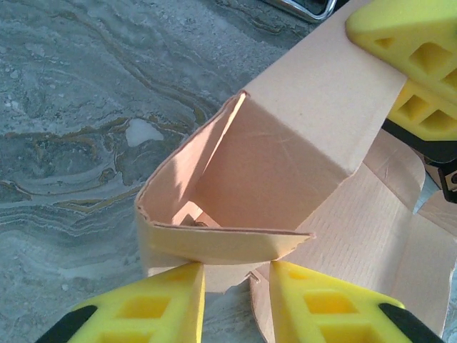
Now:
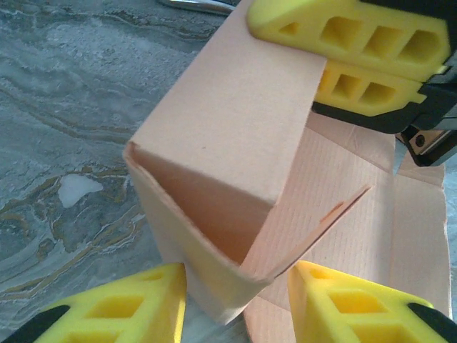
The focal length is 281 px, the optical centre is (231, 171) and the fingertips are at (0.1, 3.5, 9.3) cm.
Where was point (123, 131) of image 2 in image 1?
[189, 94]
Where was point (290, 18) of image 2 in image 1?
[389, 32]
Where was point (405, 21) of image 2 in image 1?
out of view
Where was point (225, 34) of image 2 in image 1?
[326, 30]
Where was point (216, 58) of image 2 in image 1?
[316, 47]
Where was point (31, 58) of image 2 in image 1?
[125, 8]
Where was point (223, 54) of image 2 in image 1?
[322, 46]
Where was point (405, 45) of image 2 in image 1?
out of view
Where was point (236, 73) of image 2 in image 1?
[332, 64]
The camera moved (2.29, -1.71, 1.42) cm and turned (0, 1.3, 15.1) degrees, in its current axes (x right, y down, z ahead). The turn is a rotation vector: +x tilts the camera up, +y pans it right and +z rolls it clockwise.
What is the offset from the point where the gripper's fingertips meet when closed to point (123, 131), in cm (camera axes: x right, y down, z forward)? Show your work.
In image 1: (189, 94)
Lens distortion: small
With the camera's turn undone = (189, 94) rotated by (0, -1.3, -15.1) degrees = (164, 108)
Disparity in x = 164 − 123 = 41 px
Pixels from centre = 164 − 231 = -67 px
Depth = (focal length × move right − pixels from centre × move ahead) / disparity = (281 × 2.29 − (-67) × 1.42) / 41 = (643.49 − (-95.14)) / 41 = 738.63 / 41 = 18.0 cm
Right of the camera = (x − centre x) × depth / focal length = (123 − 231) × 18.0 / 281 = -6.9 cm
Down from the camera = (y − centre y) × depth / focal length = (131 − 171) × 18.0 / 281 = -2.6 cm
From the fingertips = (right, down, depth) − fingertips = (-6.9, -2.6, 18.0) − (0.1, 3.5, 9.3) = (-7.0, -6.1, 8.7) cm
Would closing now pinch that exact spot? no
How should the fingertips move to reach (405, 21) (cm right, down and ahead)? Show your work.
In image 1: out of view, so can't triangulate
Depth by eye ≈ 7.6 cm
Right of the camera = (x − centre x) × depth / focal length = (405 − 231) × 7.6 / 281 = 4.7 cm
Down from the camera = (y − centre y) × depth / focal length = (21 − 171) × 7.6 / 281 = -4.1 cm
From the fingertips = (right, down, depth) − fingertips = (4.7, -4.1, 7.6) − (0.1, 3.5, 9.3) = (4.6, -7.6, -1.7) cm
Would closing now pinch that exact spot? no
